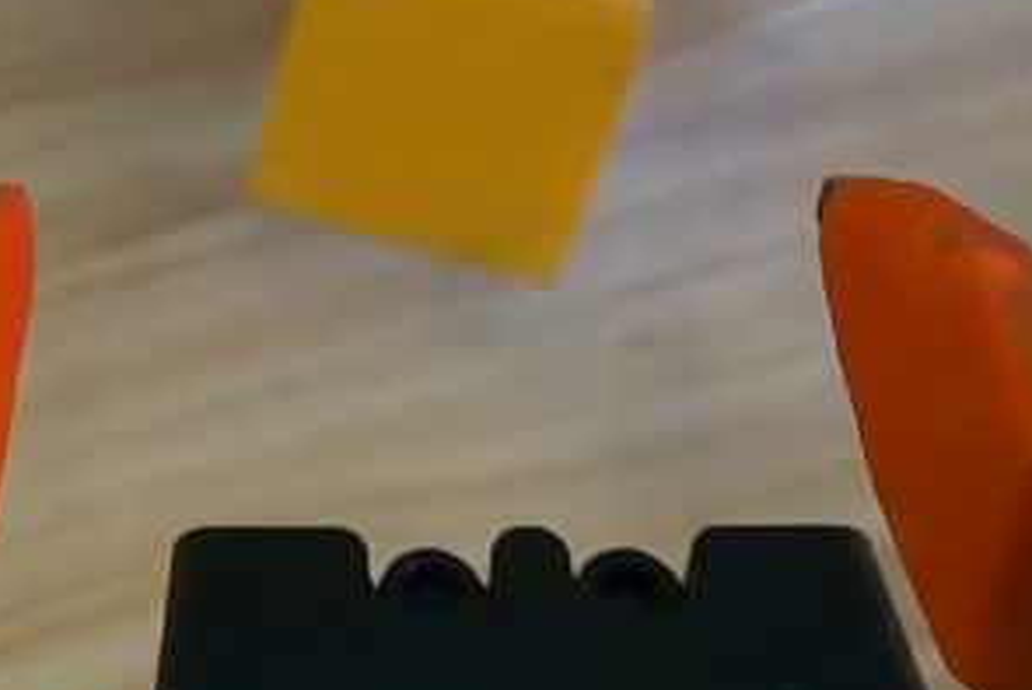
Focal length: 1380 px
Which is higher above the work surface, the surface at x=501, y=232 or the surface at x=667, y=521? The surface at x=501, y=232.
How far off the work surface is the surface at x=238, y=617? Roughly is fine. 5 inches.
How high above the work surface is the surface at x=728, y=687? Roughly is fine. 5 inches.
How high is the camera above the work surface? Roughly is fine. 8 inches.
